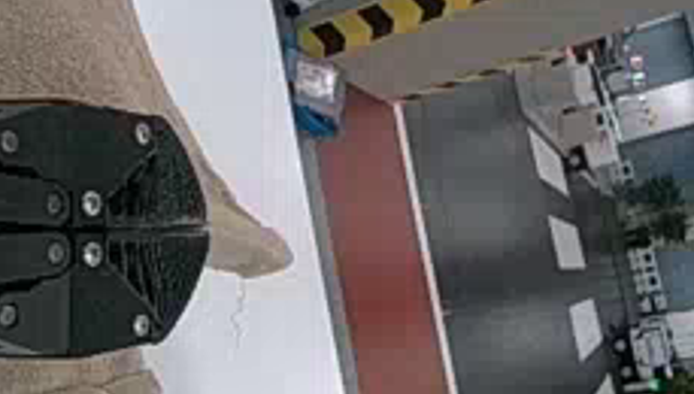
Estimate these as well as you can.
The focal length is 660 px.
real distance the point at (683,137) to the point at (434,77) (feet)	30.7
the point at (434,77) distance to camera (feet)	9.1
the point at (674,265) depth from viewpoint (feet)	35.8
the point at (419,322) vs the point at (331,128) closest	point at (331,128)
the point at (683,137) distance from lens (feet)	34.4
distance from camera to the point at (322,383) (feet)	1.5
